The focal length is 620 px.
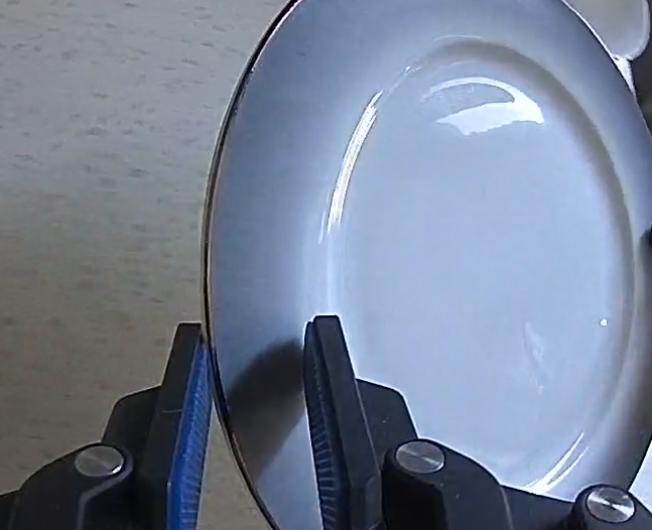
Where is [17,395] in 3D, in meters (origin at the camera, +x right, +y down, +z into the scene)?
(-0.084, 0.038, 0.155)

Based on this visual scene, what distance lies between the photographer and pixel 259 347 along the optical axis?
0.387ft

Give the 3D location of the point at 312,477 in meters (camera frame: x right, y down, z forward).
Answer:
(-0.002, 0.043, 0.120)

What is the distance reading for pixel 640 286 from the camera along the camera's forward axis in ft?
0.677

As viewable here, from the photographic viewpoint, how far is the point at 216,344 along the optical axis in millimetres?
111

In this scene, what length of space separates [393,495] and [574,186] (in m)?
0.147

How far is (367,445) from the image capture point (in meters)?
0.087

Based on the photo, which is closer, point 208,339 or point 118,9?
point 208,339

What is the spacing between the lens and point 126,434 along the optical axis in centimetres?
8.8

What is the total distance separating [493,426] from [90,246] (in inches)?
4.94

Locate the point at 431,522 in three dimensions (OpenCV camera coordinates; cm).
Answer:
(1.3, 3.2, 7.1)

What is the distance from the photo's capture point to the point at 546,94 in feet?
0.617

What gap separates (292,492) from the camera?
117 millimetres

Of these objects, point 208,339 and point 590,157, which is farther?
point 590,157

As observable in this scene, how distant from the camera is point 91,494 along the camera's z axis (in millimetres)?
71

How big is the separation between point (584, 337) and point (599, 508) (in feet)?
0.421

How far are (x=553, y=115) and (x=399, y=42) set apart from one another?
0.230 feet

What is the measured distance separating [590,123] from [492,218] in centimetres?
6.2

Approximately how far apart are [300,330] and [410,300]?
0.036 metres

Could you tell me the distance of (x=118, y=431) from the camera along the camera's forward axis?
0.089m

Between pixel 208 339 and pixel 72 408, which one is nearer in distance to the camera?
pixel 208 339
